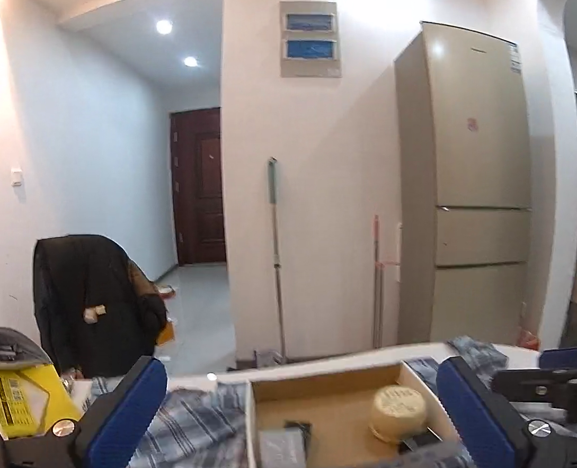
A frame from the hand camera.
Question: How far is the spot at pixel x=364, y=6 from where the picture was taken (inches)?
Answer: Depth: 60.8in.

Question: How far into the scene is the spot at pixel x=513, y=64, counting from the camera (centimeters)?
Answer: Around 110.1cm.

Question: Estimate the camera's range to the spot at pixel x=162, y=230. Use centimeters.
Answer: The spot at pixel x=162, y=230 sits about 395.5cm away.

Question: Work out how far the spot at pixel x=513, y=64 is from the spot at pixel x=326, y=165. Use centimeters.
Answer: The distance is about 111.5cm.

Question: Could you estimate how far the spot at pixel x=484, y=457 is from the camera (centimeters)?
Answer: The spot at pixel x=484, y=457 sits about 6.4cm away.

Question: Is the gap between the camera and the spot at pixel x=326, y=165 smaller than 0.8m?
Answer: No.

